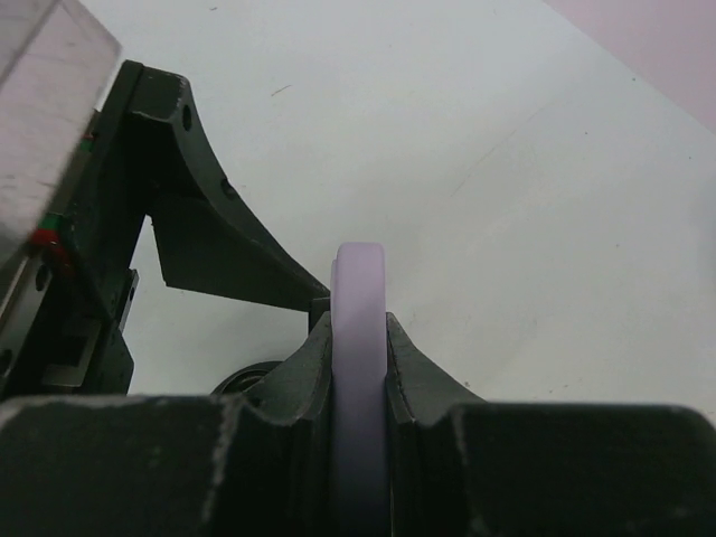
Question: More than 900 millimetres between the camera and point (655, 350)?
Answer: No

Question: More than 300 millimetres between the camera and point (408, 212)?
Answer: Yes

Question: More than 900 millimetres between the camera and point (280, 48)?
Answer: No

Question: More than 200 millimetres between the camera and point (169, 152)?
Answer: No

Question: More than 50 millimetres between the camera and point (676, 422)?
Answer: No

